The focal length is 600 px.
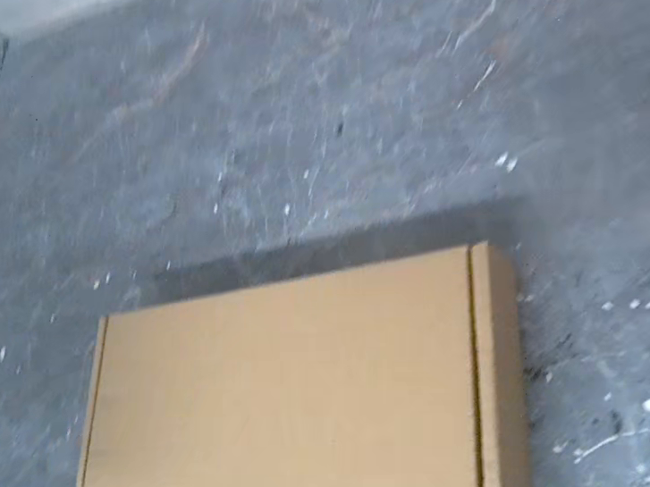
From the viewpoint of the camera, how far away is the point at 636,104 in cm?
29.9

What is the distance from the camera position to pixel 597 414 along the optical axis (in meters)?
0.275

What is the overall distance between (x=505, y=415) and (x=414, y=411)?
43 mm

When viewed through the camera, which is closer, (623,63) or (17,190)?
(623,63)

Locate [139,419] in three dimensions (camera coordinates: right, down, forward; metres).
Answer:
(-0.106, 0.100, 0.396)

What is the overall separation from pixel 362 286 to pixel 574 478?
5.45 inches

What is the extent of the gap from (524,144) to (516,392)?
5.31 inches

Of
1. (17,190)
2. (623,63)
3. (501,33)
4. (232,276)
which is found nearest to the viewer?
(623,63)

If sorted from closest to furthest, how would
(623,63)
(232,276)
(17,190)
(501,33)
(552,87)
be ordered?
(623,63)
(552,87)
(501,33)
(232,276)
(17,190)

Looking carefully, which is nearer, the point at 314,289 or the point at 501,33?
the point at 314,289

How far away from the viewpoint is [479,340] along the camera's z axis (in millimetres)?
269

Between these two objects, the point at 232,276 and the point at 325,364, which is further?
the point at 232,276

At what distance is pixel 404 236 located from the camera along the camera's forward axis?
373 millimetres

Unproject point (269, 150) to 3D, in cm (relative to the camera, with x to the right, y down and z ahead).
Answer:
(-3.6, -6.5, 46.7)

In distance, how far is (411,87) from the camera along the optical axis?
1.307ft

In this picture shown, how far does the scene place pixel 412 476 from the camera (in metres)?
0.274

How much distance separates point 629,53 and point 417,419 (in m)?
0.219

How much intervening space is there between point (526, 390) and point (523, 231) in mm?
82

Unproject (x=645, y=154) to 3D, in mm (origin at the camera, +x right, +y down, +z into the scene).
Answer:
(169, -44, 289)

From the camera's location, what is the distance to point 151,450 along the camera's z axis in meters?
0.382

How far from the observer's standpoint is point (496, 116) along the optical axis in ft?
1.155

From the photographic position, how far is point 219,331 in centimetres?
37.3
